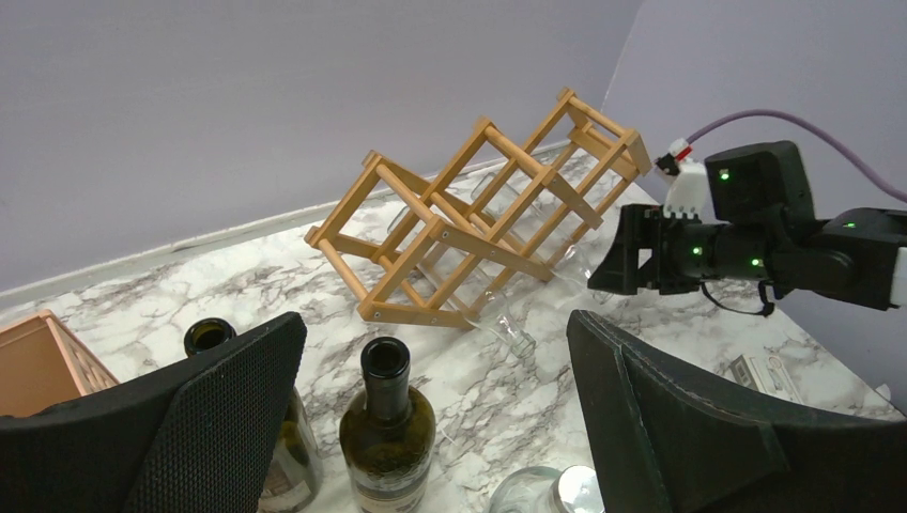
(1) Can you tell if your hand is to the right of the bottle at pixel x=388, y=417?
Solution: yep
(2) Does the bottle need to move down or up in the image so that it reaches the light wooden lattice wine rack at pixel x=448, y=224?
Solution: up
